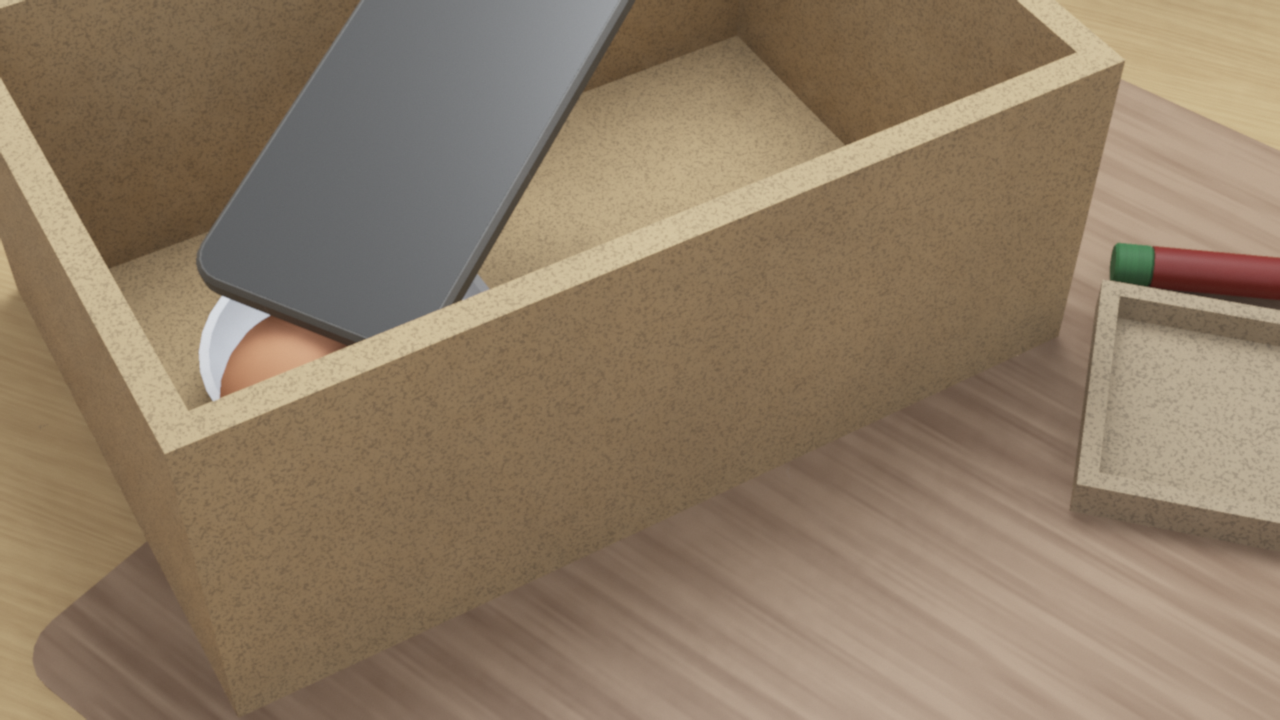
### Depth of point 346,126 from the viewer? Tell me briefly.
Roughly 0.570 m.

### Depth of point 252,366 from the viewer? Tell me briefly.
Roughly 0.545 m.

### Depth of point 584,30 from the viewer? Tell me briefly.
Roughly 0.580 m.

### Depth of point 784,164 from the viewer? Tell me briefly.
Roughly 0.715 m.

